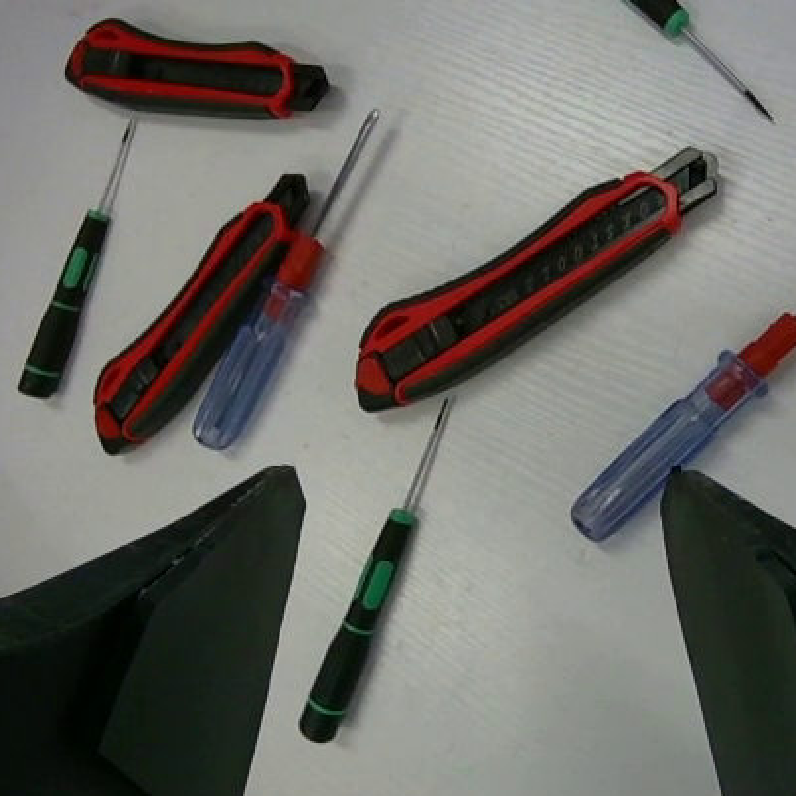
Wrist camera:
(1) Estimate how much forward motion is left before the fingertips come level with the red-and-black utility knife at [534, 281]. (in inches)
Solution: 5.2
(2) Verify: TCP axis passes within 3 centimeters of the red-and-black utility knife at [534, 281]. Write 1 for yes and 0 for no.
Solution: 0
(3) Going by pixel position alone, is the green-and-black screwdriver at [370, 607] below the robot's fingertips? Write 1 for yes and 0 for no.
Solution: 1
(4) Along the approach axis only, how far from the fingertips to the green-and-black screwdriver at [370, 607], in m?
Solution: 0.050
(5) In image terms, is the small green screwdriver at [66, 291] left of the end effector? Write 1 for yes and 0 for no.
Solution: 1
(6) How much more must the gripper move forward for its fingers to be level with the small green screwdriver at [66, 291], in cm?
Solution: 19.9
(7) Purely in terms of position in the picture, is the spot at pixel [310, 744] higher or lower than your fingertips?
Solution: lower
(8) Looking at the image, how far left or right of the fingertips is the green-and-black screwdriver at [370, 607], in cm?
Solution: left: 4.3
